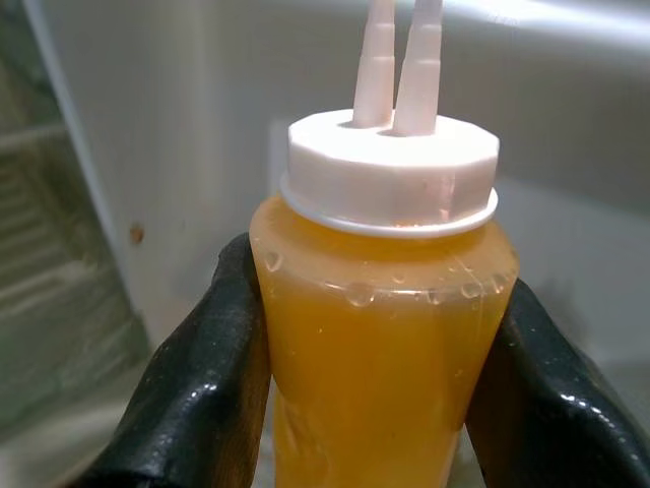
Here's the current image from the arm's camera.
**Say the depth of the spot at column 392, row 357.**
0.061m

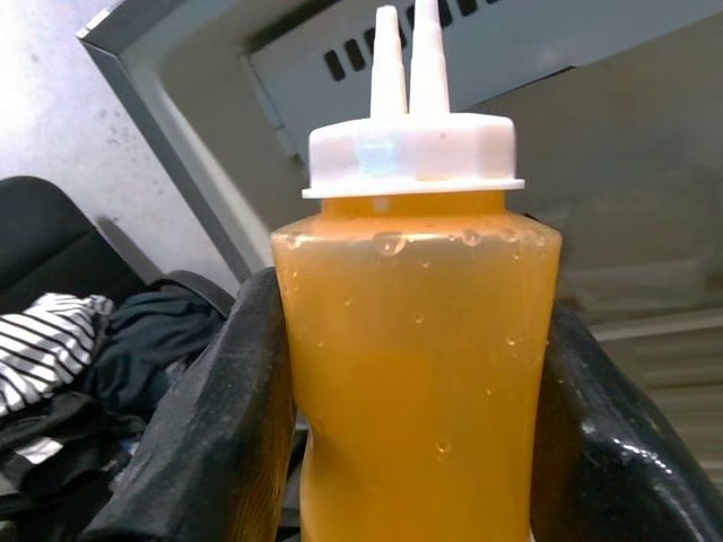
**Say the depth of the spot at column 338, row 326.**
0.065m

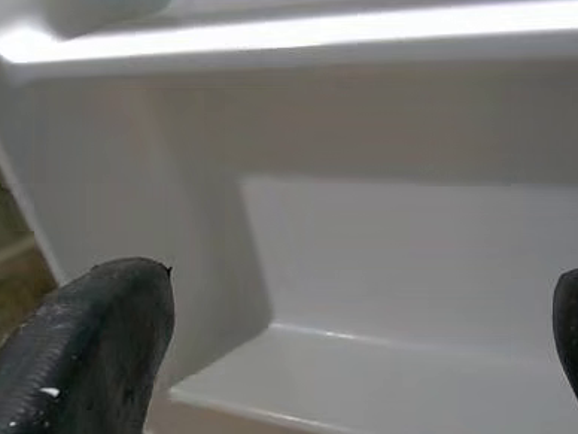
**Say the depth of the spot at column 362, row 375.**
0.344m

